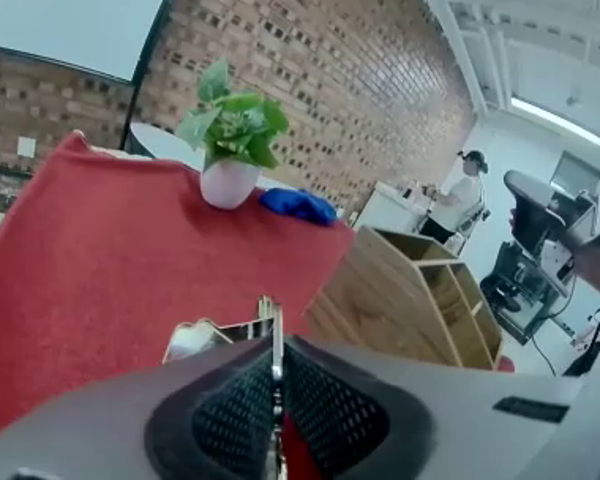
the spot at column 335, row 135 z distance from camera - 6.0 feet
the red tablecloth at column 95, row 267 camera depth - 0.6 feet
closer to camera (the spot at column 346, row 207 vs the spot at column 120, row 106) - the spot at column 120, row 106
